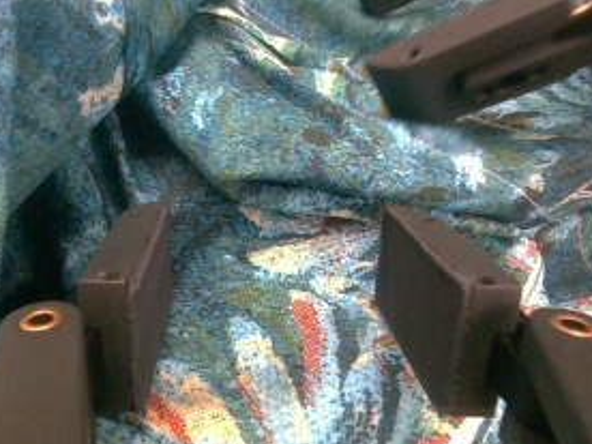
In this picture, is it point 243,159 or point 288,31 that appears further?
point 288,31

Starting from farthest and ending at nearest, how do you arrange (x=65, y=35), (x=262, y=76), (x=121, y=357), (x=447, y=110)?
(x=262, y=76) → (x=447, y=110) → (x=65, y=35) → (x=121, y=357)

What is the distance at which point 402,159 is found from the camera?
13.8 centimetres

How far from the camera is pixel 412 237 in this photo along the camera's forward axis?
3.44 inches

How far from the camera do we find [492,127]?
0.15 meters

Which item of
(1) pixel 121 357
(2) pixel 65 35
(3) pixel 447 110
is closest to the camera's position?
(1) pixel 121 357

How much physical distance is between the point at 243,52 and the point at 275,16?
0.065 feet

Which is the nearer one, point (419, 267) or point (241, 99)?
point (419, 267)

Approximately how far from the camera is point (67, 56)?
0.306 feet

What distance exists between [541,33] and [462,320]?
0.221 ft

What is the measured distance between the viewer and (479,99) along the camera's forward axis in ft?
0.37

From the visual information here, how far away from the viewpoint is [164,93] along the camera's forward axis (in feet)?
0.42

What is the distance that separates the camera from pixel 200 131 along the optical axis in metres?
0.13

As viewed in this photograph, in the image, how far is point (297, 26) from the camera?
0.492ft

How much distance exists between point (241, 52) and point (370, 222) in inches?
2.49

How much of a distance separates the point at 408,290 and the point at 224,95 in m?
0.08

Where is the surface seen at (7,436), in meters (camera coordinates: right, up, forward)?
(-0.029, -0.022, 0.044)

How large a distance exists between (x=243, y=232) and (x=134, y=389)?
62 mm

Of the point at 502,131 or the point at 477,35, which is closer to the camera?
the point at 477,35

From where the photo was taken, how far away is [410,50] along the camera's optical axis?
10.9 cm

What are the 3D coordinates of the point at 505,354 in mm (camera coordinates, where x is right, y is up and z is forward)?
(28, -18, 68)

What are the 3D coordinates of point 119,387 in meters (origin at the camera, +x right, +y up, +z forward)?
(-0.026, -0.025, 0.066)
